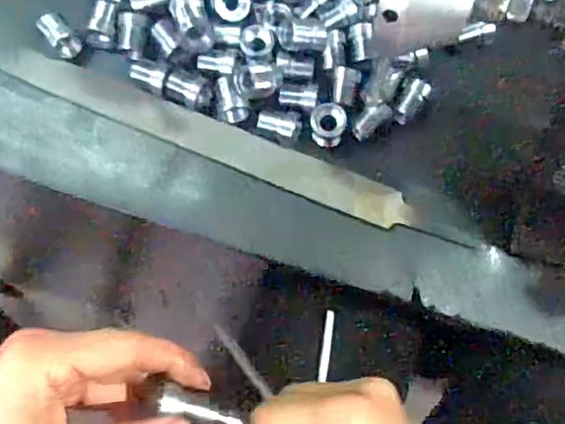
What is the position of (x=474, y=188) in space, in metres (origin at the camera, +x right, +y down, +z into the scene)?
(0.113, -0.014, 0.368)

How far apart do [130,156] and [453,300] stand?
21.0 cm

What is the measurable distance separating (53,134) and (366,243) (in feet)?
0.66

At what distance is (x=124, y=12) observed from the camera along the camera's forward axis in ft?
1.29

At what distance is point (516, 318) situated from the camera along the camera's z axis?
362mm

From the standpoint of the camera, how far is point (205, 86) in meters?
0.39

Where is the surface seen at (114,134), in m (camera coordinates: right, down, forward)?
(-0.102, -0.047, 0.391)

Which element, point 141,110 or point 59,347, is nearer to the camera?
point 59,347

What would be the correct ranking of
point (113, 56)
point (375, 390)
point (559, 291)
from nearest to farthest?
point (375, 390) < point (559, 291) < point (113, 56)

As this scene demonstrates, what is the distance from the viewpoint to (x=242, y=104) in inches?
14.82

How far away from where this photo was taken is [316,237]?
14.71 inches

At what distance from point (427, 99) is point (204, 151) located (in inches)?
5.37

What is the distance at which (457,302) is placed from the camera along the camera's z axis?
0.36 m

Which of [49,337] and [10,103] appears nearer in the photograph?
[49,337]

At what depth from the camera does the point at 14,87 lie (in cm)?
39.6

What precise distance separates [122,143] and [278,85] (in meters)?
0.10

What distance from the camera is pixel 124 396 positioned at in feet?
0.94

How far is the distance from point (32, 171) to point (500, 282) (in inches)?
11.27

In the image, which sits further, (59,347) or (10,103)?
(10,103)

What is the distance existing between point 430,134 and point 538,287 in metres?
0.11

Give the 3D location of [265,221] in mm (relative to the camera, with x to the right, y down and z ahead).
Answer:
(-10, 6, 381)

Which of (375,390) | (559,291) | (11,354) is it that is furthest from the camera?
(559,291)

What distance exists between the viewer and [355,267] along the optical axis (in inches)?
14.38
